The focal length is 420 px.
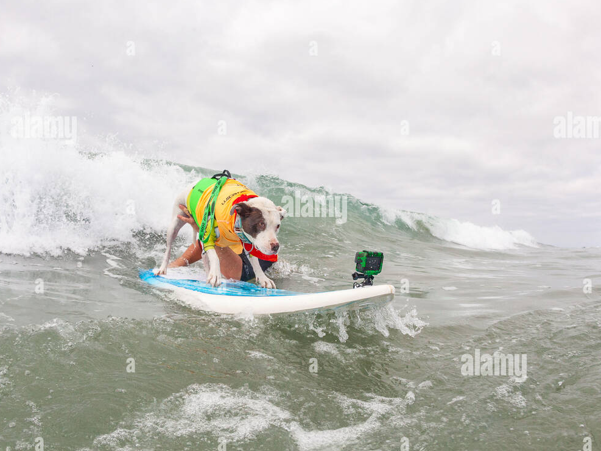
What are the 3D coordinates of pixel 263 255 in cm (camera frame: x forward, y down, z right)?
(570, 40, -49)

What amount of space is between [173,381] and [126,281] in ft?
12.8

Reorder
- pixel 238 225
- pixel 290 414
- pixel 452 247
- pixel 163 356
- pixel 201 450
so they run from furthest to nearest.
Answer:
pixel 452 247
pixel 238 225
pixel 163 356
pixel 290 414
pixel 201 450

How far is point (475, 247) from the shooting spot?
19.3m

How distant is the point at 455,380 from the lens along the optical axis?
3.55m

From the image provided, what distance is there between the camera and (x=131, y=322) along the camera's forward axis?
449cm

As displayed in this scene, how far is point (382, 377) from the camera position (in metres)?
3.65

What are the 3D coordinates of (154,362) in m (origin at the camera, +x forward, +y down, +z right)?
(3.60, 1.16, -1.23)

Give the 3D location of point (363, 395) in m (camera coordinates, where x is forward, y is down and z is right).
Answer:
(3.30, 1.34, 0.50)

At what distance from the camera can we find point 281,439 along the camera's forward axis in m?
2.62

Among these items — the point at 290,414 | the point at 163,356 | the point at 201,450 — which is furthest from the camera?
the point at 163,356

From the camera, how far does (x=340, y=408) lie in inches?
120

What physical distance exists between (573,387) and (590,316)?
2.57m

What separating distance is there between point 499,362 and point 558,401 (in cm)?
83

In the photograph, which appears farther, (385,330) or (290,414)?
(385,330)

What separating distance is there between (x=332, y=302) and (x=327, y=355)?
597 mm

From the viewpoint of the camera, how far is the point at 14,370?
3.22m

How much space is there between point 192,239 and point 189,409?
771 centimetres

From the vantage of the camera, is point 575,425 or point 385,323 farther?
point 385,323

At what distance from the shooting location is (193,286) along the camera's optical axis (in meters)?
5.73

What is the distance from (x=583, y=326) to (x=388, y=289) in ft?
8.28

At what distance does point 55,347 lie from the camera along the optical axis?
11.9ft

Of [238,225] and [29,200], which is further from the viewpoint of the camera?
[29,200]
